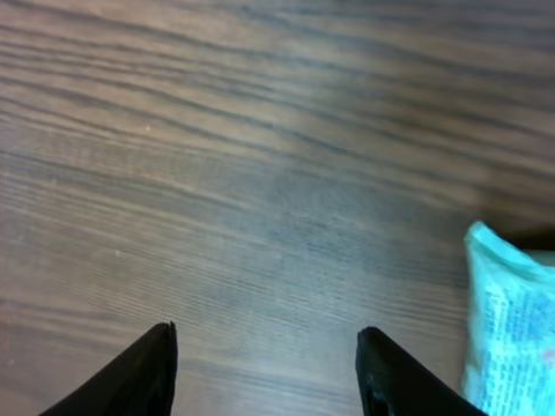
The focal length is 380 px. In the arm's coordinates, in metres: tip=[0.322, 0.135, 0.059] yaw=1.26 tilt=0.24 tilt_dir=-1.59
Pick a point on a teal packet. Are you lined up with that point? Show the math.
Teal packet: at (554, 363)
Where the gripper would land: (306, 219)
Gap right in the picture: about 0.098 m
Gap up in the picture: about -0.041 m
Picture right, in the arm's axes = (cos(yaw), sin(yaw)) = (cos(1.26), sin(1.26)) = (0.306, 0.952)
Picture up, in the arm's axes = (-sin(yaw), cos(yaw)) = (-0.952, 0.306)
Move = gap right * picture right + gap up * picture up = 0.098 * (0.306, 0.952) + (-0.041) * (-0.952, 0.306) = (0.069, 0.081) m
Target = tip + move = (0.322, 0.135) + (0.069, 0.081) = (0.391, 0.216) m
Length of the move = sqrt(0.069^2 + 0.081^2) = 0.106 m
Lined up (within 0.02 m)? 0.106 >= 0.02, so no
